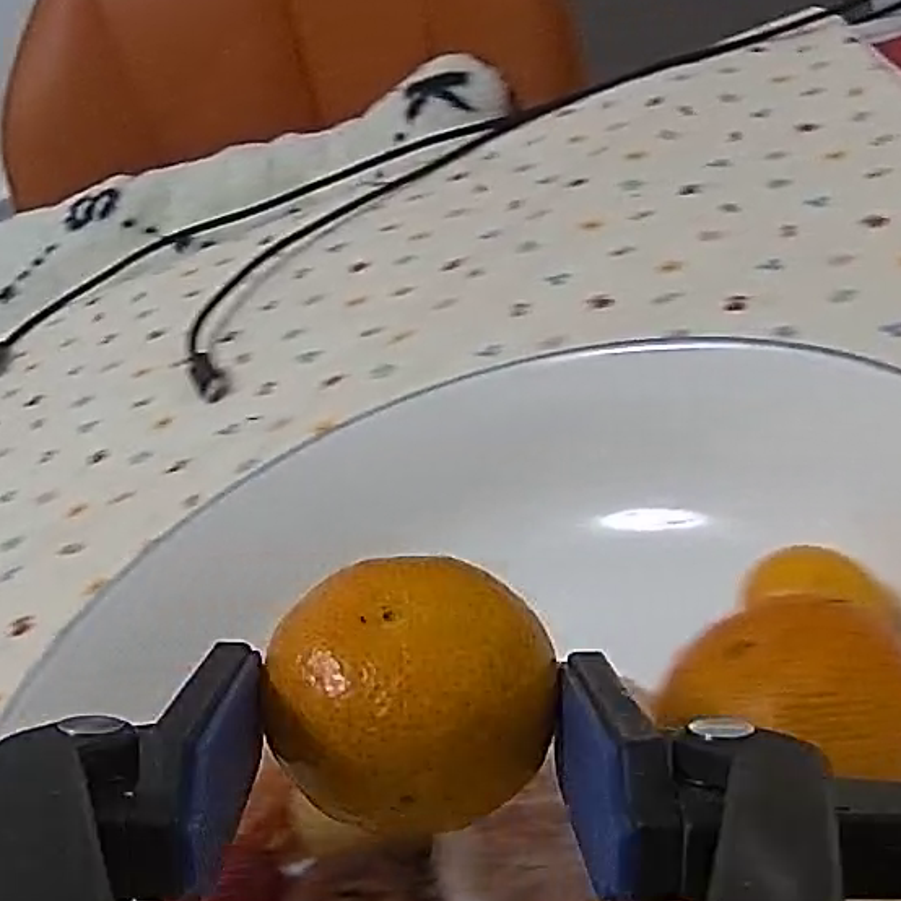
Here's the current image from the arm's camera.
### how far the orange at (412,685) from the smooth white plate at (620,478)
About 13.3 centimetres.

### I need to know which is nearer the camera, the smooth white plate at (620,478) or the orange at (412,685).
The orange.

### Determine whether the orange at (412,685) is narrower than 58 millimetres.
yes

